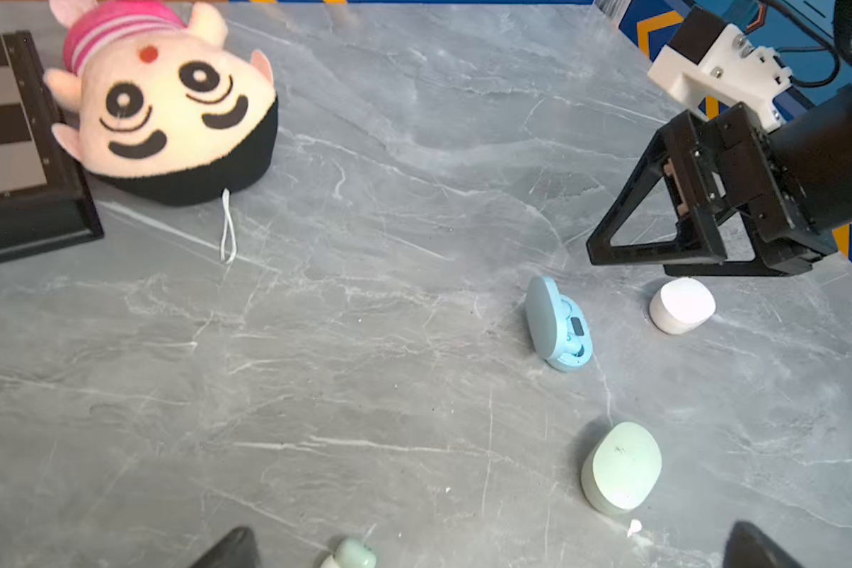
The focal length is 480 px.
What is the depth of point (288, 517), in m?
0.258
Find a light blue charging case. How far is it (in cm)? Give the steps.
Pixel: (560, 332)
Edge pixels: (539, 277), (573, 370)
Apparent size = sqrt((573 - 539)^2 + (370 - 277)^2) = 99 px
Actual size ≈ 7.2 cm
Distance from the camera = focal length * actual size / apparent size = 480 * 7.2 / 99 = 34.9 cm
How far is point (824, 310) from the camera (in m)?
0.509
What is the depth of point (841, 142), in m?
0.218
